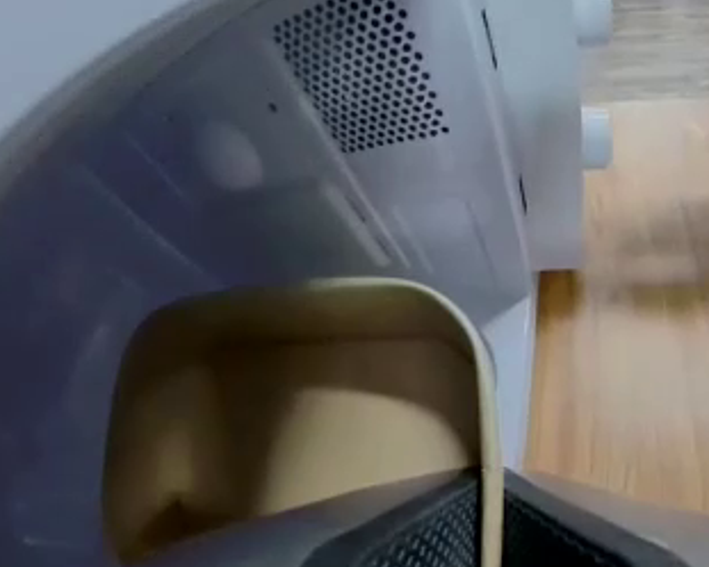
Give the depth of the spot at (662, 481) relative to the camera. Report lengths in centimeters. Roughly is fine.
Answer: 12
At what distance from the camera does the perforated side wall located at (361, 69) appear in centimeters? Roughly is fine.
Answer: 11
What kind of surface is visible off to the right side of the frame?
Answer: It's a light brown wood-look surface.
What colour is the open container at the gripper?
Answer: It's tan.
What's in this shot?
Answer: A gripper holds the rim of an open, rounded-corner tan container inside a white appliance-like cavity with a patch of round holes in its wall.
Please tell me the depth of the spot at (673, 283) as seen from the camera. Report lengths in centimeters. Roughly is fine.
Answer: 17
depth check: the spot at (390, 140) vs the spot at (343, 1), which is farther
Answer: spot at (390, 140)
